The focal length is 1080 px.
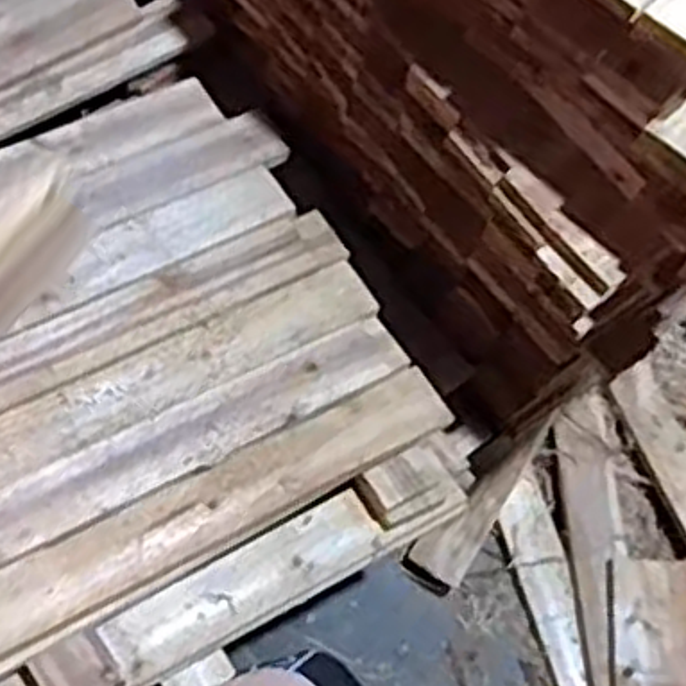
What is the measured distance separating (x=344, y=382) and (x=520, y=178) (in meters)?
0.23

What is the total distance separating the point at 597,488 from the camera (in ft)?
4.18

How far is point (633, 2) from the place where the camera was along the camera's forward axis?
0.76m

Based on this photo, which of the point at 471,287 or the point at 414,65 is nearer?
the point at 414,65

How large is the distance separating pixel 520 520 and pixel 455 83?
534mm

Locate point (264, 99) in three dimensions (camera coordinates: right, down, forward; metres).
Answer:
(-0.083, -0.248, 1.130)

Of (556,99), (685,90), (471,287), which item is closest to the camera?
(685,90)

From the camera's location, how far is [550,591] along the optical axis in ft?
4.01

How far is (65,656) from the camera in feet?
2.65

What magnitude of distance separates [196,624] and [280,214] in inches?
15.51

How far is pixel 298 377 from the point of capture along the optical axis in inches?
37.93

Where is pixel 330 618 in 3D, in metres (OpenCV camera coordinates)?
(-0.014, 0.301, 1.166)

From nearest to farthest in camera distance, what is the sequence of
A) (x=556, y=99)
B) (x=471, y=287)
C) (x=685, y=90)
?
(x=685, y=90) < (x=556, y=99) < (x=471, y=287)

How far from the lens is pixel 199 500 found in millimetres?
873

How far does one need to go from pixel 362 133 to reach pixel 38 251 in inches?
18.91

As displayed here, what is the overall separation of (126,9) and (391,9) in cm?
32.1

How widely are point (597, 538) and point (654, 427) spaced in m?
0.16

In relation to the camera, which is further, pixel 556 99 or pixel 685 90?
pixel 556 99

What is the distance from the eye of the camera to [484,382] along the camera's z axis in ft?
3.54

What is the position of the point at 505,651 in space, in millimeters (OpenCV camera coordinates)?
(177, 338, 1190)

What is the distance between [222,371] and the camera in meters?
0.95

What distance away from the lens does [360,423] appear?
952 millimetres
